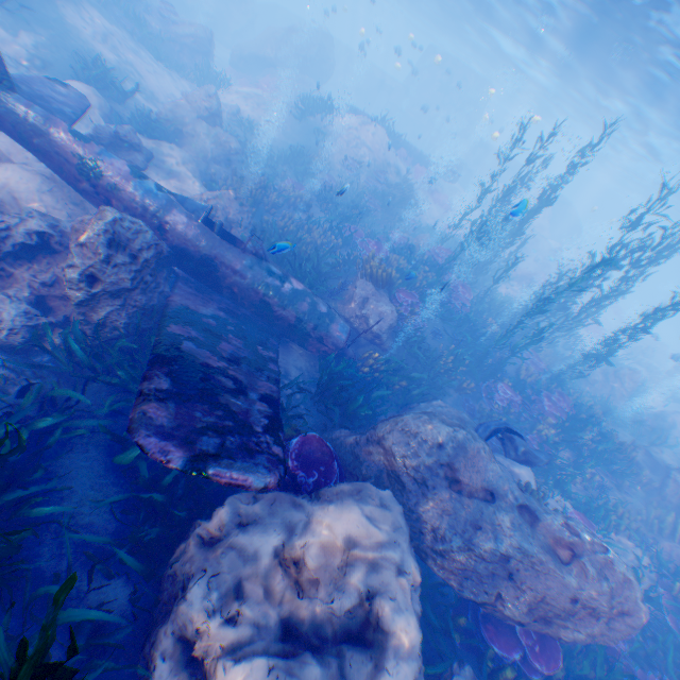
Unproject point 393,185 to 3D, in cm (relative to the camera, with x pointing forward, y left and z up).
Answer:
(2228, -352, 1013)

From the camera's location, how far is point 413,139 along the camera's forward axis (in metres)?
40.8

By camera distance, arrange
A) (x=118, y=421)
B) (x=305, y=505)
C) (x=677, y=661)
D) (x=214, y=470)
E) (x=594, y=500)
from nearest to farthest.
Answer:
(x=214, y=470), (x=305, y=505), (x=118, y=421), (x=677, y=661), (x=594, y=500)

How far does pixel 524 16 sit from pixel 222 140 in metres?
22.0

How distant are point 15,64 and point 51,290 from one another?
9.91m

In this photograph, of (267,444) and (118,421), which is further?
(118,421)

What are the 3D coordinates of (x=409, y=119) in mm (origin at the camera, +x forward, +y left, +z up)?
(40281, -8245, 26120)

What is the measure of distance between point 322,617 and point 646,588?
33.4 ft

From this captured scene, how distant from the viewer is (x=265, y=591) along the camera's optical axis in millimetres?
4254

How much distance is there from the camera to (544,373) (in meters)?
15.4

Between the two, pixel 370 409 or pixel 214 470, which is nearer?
pixel 214 470

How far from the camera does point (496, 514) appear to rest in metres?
6.58

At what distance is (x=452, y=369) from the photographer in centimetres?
1239

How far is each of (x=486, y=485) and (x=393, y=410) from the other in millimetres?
4103

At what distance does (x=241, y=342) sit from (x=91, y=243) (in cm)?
312

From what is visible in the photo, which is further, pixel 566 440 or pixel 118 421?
pixel 566 440

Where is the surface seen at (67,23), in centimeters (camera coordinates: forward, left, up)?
(1280, 1026, 1190)

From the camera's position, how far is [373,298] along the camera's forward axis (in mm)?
11273

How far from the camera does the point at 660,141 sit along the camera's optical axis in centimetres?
2577

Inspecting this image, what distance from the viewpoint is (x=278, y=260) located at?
11320mm

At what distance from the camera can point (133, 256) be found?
6.21m

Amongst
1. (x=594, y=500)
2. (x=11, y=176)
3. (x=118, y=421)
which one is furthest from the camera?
(x=594, y=500)

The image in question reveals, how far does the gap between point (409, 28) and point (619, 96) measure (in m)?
48.2
